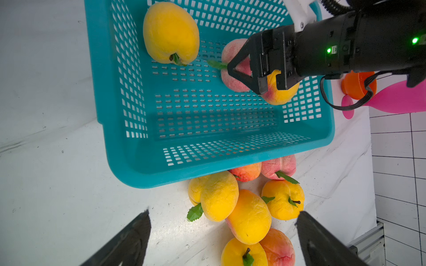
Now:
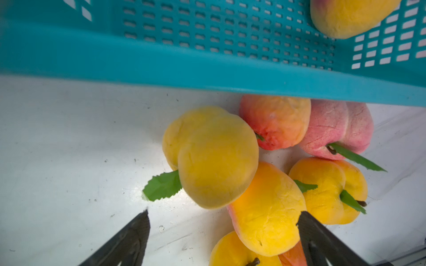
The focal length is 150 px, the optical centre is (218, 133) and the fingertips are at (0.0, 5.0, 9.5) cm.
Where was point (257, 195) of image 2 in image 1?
[241, 208]
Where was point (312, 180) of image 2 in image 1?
[272, 194]
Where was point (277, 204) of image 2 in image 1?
[251, 211]
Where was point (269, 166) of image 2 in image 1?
[246, 191]
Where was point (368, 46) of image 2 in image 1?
[288, 111]
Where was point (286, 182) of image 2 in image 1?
[255, 198]
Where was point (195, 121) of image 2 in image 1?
[205, 178]
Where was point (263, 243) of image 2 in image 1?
[248, 234]
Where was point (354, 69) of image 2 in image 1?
[285, 122]
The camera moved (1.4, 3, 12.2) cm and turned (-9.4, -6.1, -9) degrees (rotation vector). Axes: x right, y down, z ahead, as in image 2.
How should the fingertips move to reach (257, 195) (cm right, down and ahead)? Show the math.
In image 1: (241, 208)
Lens distortion: small
Without the rotation = (241, 208) rotated by (9.4, 6.1, 9) degrees = (246, 184)
Parallax in x = 246 - 257 = -11 px
Pixels from centre = 246 - 218 = 28 px
Depth = (focal length × move right - pixels from centre × move ahead) / parallax = (150 × 1.4 - 28 × 12.2) / (-11) = (210 - 341.6) / (-11) = -131.6 / (-11) = 12.0 cm
Right of the camera ≈ 3.1 cm
Down from the camera ≈ 4.7 cm
Offset = (right, down, depth) - fingertips = (3.1, 4.7, 12.0) - (0.0, 5.0, 9.5) = (3.1, -0.3, 2.5) cm
Would the fingertips close on that exact spot? no
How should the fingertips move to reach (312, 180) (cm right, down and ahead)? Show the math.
In image 1: (272, 194)
Lens distortion: small
Without the rotation = (272, 194) rotated by (9.4, 6.1, 9) degrees = (279, 177)
Parallax in x = 279 - 312 = -33 px
Pixels from centre = 279 - 218 = 61 px
Depth = (focal length × move right - pixels from centre × move ahead) / parallax = (150 × 1.4 - 61 × 12.2) / (-33) = (210 - 744.2) / (-33) = -534.2 / (-33) = 16.2 cm
Right of the camera ≈ 10.1 cm
Down from the camera ≈ 4.8 cm
Offset = (right, down, depth) - fingertips = (10.1, 4.8, 16.2) - (0.0, 5.0, 9.5) = (10.1, -0.2, 6.7) cm
Would the fingertips close on that exact spot? no
